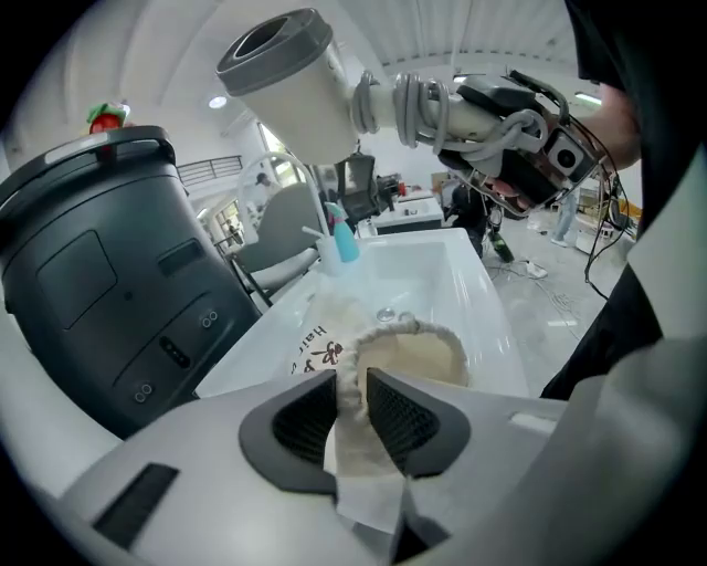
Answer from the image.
Question: Can you tell if the point at (233, 387) is more than 43 cm away from the camera? Return a boolean.
Answer: False

Question: distance from camera to the point at (322, 179)?
Answer: About 106.1 cm.

Question: Which of the two, the point at (220, 173) or the point at (322, 245), is further from the camera?
Answer: The more distant is the point at (220, 173).

